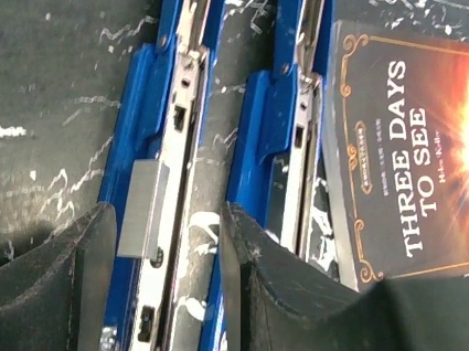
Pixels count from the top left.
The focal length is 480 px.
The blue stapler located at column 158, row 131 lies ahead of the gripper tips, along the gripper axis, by 0.044m.
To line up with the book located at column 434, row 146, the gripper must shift right.
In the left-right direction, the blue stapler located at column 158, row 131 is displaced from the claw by 0.004m left.
